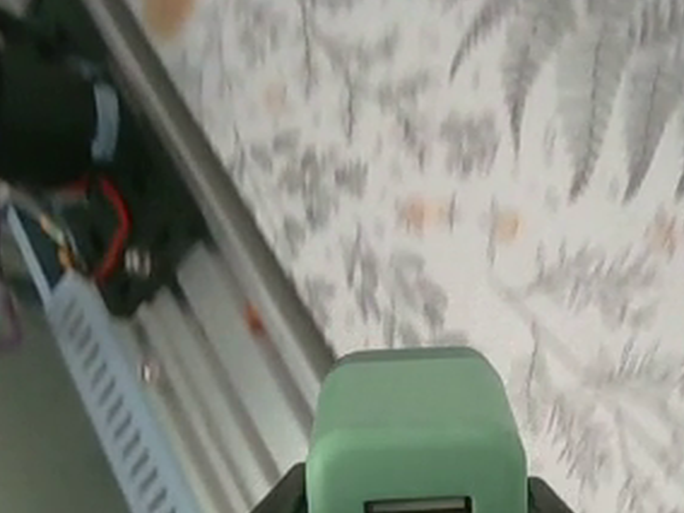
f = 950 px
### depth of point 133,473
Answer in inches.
17.9 in from the camera.

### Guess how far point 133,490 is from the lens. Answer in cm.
45.3 cm or so.

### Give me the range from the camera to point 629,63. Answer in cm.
31.0 cm, roughly.

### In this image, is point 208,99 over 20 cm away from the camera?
Yep.

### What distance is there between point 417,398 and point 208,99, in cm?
Somewhere around 35.5 cm.

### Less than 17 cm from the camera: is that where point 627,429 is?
Nope.

